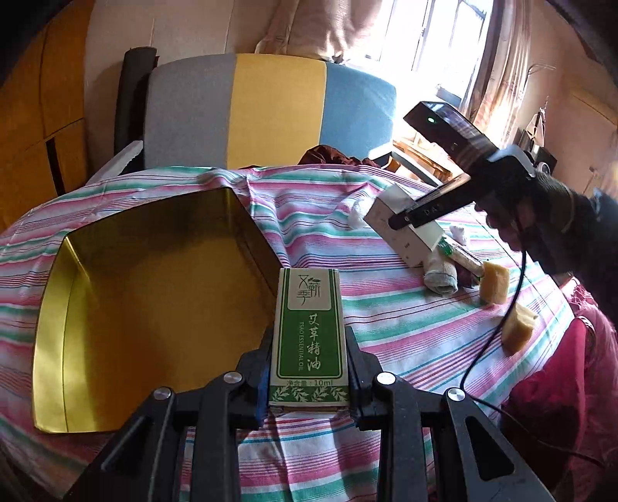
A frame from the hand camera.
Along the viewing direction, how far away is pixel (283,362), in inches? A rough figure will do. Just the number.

3

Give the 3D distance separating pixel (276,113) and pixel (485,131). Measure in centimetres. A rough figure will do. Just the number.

146

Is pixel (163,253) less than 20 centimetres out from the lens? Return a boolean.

false

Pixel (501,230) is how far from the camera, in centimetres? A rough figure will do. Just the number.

17

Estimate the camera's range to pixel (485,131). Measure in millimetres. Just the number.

1099

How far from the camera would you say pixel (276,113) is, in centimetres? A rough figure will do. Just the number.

78

